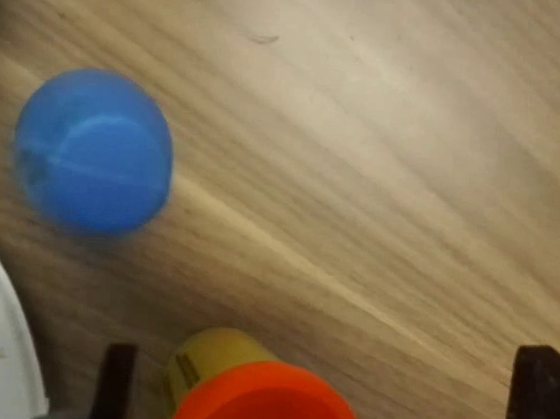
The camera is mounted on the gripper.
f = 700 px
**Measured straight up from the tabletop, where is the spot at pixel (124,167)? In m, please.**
Its height is 0.081 m.

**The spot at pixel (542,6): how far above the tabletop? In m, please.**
It's 0.000 m up.

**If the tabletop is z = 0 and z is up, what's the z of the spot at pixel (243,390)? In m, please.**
It's 0.056 m up.

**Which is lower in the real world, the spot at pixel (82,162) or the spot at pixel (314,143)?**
It's the spot at pixel (314,143).

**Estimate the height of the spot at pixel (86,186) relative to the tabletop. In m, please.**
Its height is 0.082 m.

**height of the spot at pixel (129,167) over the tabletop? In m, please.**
It's 0.081 m up.

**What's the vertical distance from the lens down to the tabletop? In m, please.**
It's 0.205 m up.

